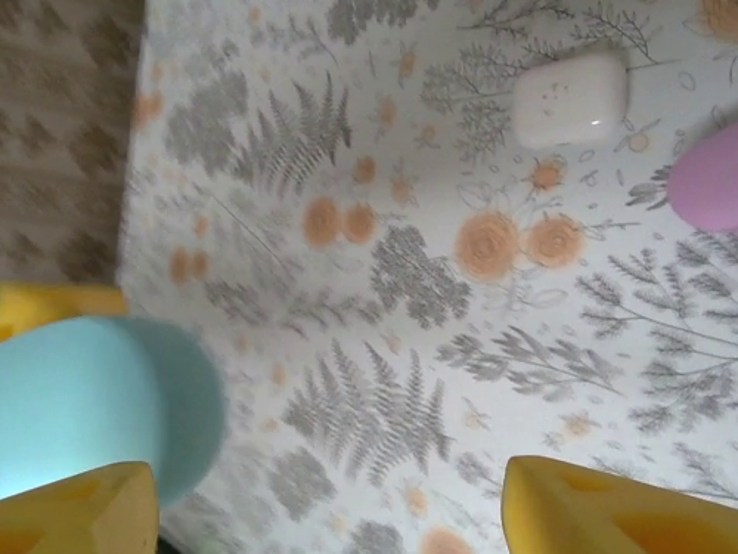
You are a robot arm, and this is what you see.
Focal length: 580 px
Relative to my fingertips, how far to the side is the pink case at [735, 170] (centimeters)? 17.0 centimeters right
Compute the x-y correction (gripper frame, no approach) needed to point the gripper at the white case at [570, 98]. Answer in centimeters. 12.7 centimeters right, 2.5 centimeters up
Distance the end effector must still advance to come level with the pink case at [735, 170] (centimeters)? 15.9 centimeters
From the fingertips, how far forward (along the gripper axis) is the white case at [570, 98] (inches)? 9.1 inches
